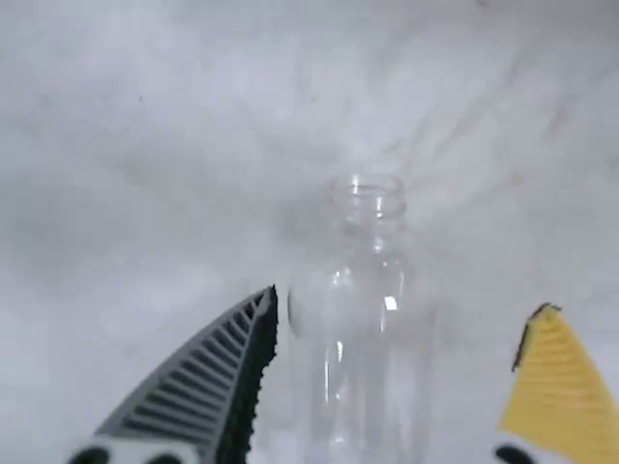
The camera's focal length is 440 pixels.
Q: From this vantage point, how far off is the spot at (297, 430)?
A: About 0.165 meters.
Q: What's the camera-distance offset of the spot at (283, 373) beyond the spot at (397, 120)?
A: About 0.028 meters.
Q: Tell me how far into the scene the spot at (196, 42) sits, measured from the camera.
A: About 0.118 meters.
